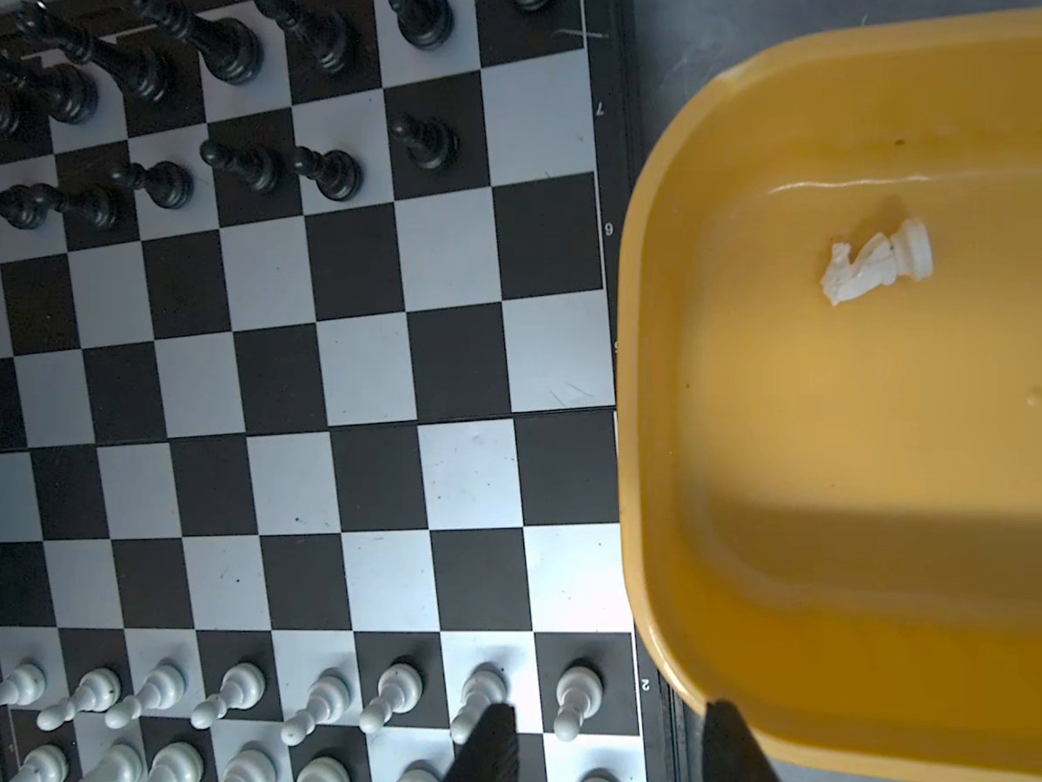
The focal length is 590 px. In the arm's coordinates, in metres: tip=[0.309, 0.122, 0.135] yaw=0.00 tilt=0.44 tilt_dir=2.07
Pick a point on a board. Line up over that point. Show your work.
Board: pixel (276, 405)
Where the gripper would land: (650, 590)
Gap right in the image: about -0.146 m
Gap up in the image: about 0.038 m
Image right, in the arm's axes = (cos(yaw), sin(yaw)) = (cos(0.00), sin(0.00)) = (1.000, 0.000)
Image up, in the arm's axes = (-sin(yaw), cos(yaw)) = (0.000, 1.000)
Move = gap right * image right + gap up * image up = -0.146 * (1.000, 0.000) + 0.038 * (0.000, 1.000) = (-0.146, 0.038) m
Goal = tip + move = (0.309, 0.122) + (-0.146, 0.038) = (0.163, 0.160) m
Distance to move = sqrt((-0.146)^2 + 0.038^2) = 0.151 m
Already lined up (within 0.02 m)? 0.151 >= 0.02, so no
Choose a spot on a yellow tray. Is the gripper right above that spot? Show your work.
Yellow tray: pixel (1041, 517)
Where the gripper would land: (650, 590)
Gap right in the image: about 0.118 m
Gap up in the image: about 0.007 m
Image right, in the arm's axes = (cos(yaw), sin(yaw)) = (cos(0.00), sin(0.00)) = (1.000, 0.000)
Image up, in the arm's axes = (-sin(yaw), cos(yaw)) = (0.000, 1.000)
Move = gap right * image right + gap up * image up = 0.118 * (1.000, 0.000) + 0.007 * (0.000, 1.000) = (0.118, 0.007) m
Goal = tip + move = (0.309, 0.122) + (0.118, 0.007) = (0.427, 0.129) m
Distance to move = sqrt(0.118^2 + 0.007^2) = 0.118 m
Lined up (within 0.02 m)? 0.118 >= 0.02, so no
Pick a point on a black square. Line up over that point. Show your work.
Black square: pixel (456, 340)
Where the gripper would land: (650, 590)
Gap right in the image: about -0.073 m
Gap up in the image: about 0.060 m
Image right, in the arm's axes = (cos(yaw), sin(yaw)) = (cos(0.00), sin(0.00)) = (1.000, 0.000)
Image up, in the arm's axes = (-sin(yaw), cos(yaw)) = (0.000, 1.000)
Move = gap right * image right + gap up * image up = -0.073 * (1.000, 0.000) + 0.060 * (0.000, 1.000) = (-0.073, 0.060) m
Goal = tip + move = (0.309, 0.122) + (-0.073, 0.060) = (0.236, 0.182) m
Distance to move = sqrt((-0.073)^2 + 0.060^2) = 0.094 m
Already lined up (within 0.02 m)? 0.094 >= 0.02, so no
